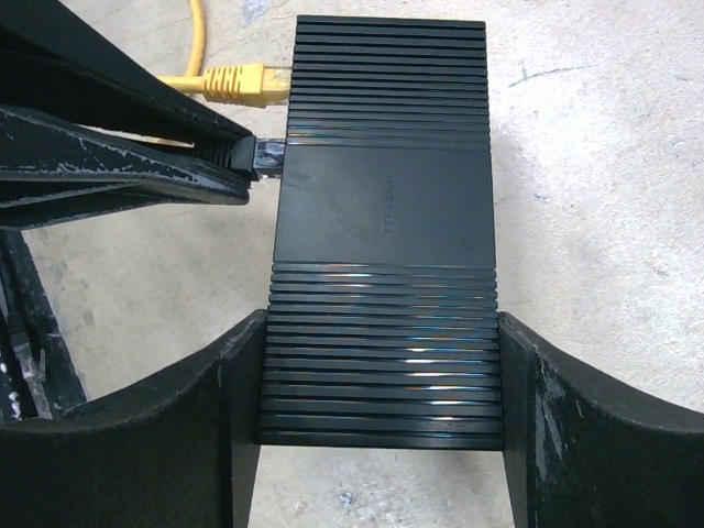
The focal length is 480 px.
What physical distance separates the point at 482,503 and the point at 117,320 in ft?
0.648

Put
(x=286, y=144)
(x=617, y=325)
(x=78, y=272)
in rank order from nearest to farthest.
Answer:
(x=286, y=144), (x=617, y=325), (x=78, y=272)

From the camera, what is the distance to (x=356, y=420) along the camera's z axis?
126 mm

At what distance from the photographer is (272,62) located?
0.844 ft

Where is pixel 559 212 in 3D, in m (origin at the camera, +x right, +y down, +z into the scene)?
(0.088, -0.022, 0.197)

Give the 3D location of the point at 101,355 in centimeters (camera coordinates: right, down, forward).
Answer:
(-12.8, 4.7, 25.3)

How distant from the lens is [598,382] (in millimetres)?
97

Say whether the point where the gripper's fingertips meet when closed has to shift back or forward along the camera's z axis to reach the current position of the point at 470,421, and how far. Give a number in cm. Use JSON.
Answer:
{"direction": "back", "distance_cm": 2.3}

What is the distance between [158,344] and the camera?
244 mm

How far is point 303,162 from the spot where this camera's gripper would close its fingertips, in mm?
64

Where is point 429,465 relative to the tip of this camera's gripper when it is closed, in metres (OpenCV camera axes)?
(0.023, 0.055, 0.046)

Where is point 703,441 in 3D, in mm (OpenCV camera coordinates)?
(45, 23, 58)

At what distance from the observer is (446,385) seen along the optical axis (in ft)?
0.419

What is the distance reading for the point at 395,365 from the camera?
130mm

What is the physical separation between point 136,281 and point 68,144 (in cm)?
14.5

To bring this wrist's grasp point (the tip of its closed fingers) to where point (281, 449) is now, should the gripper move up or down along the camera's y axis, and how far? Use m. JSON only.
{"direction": "down", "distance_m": 0.054}

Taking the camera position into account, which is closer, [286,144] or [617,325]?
[286,144]

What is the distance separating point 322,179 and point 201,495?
9.0cm

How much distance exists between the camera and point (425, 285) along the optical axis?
0.136 meters

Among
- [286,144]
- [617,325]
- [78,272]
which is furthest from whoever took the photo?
[78,272]

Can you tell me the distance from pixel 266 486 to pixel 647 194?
0.205 m

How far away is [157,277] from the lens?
9.91 inches

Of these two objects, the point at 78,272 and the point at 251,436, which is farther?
the point at 78,272

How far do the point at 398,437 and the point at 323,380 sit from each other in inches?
0.98

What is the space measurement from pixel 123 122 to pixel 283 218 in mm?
57

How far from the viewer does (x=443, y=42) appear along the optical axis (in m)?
0.159

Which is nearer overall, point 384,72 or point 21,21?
point 21,21
